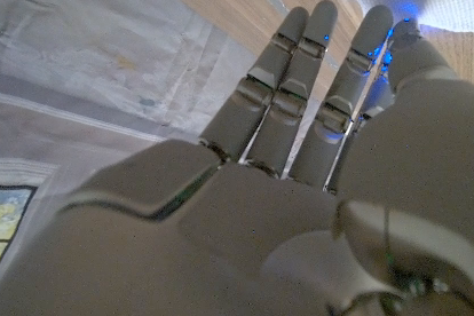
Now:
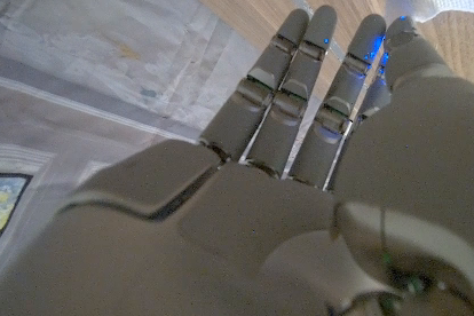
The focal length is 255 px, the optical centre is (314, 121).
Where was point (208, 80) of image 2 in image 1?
[205, 87]
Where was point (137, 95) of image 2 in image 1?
[136, 105]
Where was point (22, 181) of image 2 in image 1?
[27, 192]
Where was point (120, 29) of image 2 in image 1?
[116, 41]
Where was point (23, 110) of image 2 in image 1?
[26, 125]
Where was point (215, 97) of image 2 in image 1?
[213, 103]
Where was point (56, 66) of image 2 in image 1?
[56, 81]
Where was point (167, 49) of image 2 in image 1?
[163, 58]
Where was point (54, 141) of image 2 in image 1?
[57, 153]
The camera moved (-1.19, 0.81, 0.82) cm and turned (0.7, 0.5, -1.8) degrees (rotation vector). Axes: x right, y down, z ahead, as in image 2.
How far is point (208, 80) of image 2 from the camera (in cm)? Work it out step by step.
Same point in image 1: (205, 87)
Lens distortion: small
Without the rotation = (205, 87) rotated by (-0.7, -0.5, 1.8) degrees = (204, 87)
Shift in y = 87 - 80 = 7 px, too small to triangulate
Depth ~ 46.1 cm
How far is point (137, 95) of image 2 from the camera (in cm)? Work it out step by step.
Same point in image 1: (136, 105)
Lens distortion: small
Without the rotation = (136, 105) rotated by (-0.7, -0.5, 1.8) degrees = (133, 102)
Shift in y = 102 - 95 = 7 px, too small to triangulate
Depth ~ 37.9 cm
